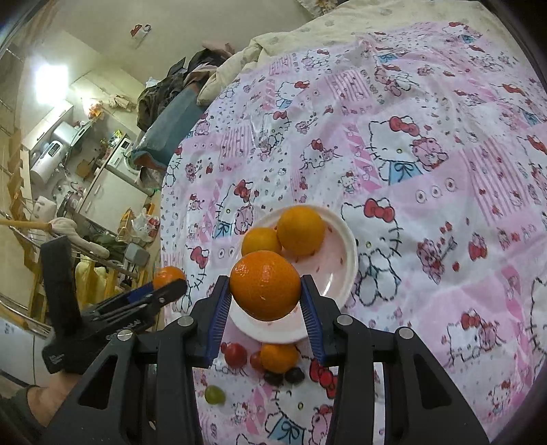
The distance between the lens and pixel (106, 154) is 2116 millimeters.
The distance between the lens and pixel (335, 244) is 262 millimeters.
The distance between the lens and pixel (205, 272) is 374 millimeters.
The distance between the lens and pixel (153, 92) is 706 millimeters.
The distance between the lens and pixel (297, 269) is 288 millimeters.
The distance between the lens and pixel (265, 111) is 467 millimeters.
